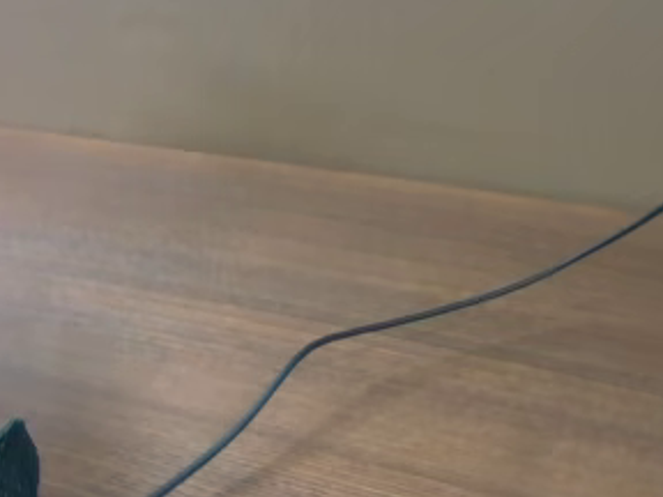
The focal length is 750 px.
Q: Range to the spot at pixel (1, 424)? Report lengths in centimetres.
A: ~39.3cm
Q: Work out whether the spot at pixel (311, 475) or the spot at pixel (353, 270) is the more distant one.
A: The spot at pixel (353, 270)
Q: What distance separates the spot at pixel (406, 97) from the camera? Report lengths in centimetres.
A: ~62.8cm
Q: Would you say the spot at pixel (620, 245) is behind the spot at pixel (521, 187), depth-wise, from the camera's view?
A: Nope
